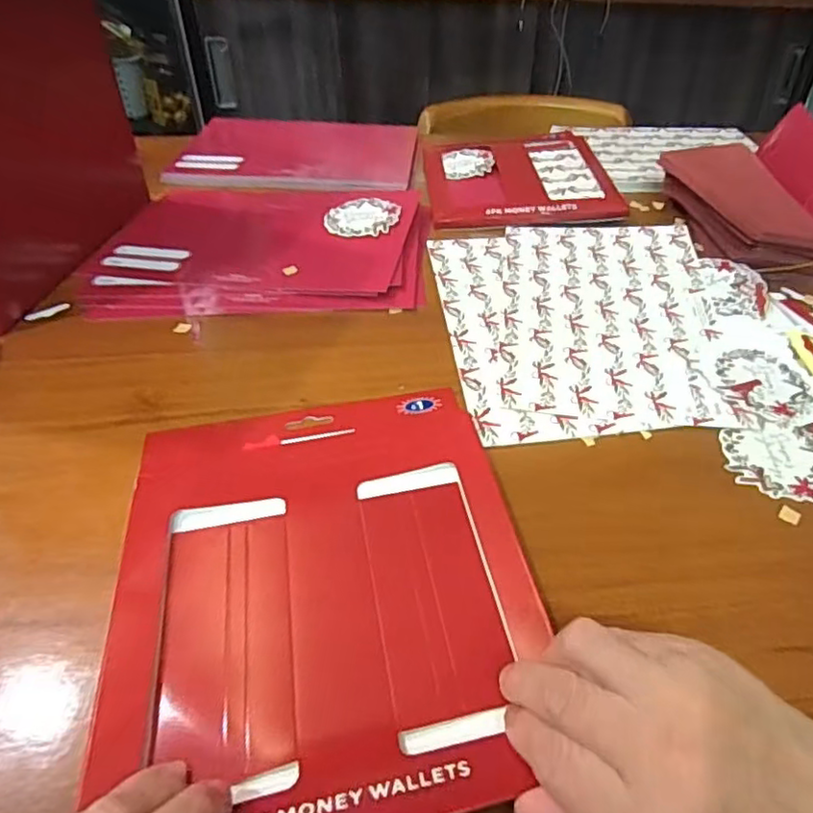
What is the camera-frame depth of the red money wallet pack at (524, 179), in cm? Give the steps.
Edges: (429, 211), (624, 198)
Actual size across the view ≈ 21.5 cm
Size in pixels = sqrt((624 - 429)^2 + (211 - 198)^2) = 195 px
Focal length ≈ 630 px
Distance from the camera = focal length * actual size / size in pixels = 630 * 21.5 / 195 = 69.5 cm
